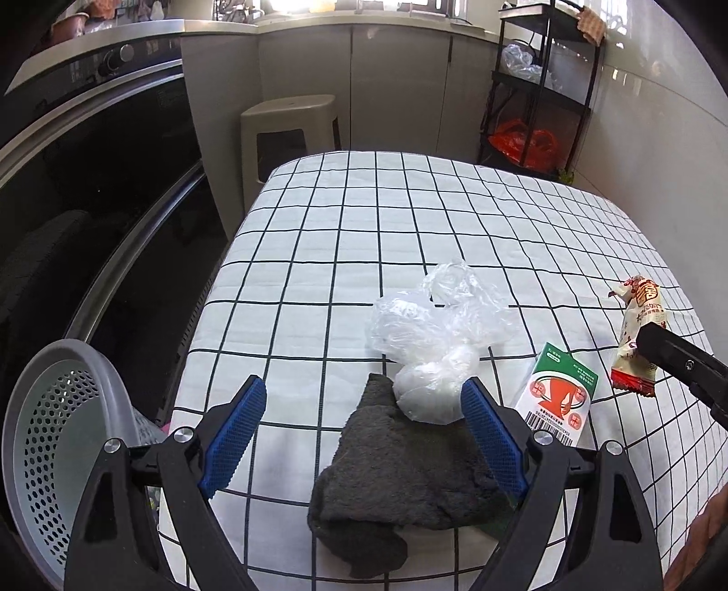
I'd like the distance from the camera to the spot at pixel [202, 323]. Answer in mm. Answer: Maybe 196mm.
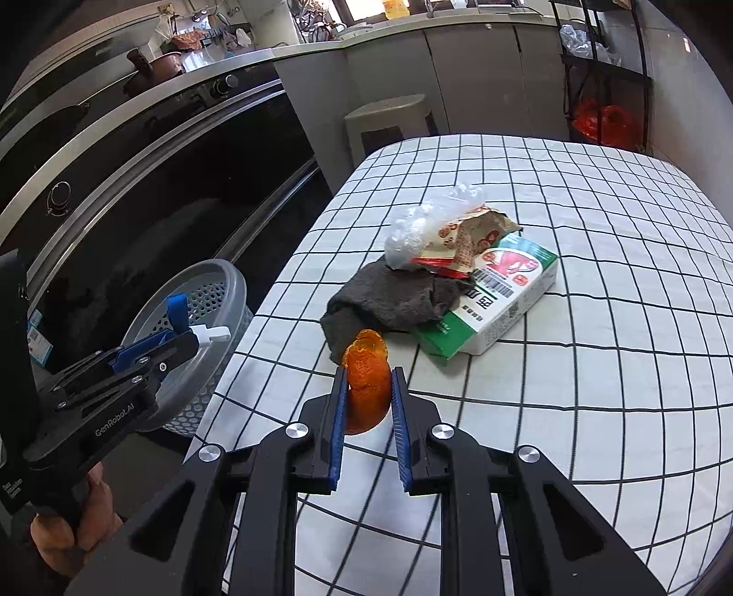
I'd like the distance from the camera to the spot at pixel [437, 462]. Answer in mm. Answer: Maybe 67mm.
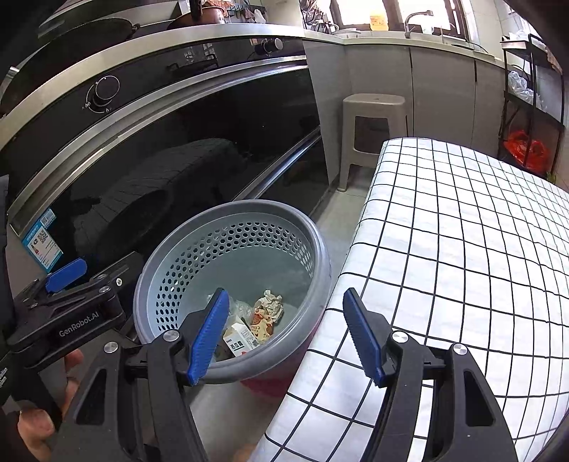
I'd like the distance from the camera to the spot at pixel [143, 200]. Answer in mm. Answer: Maybe 308mm.
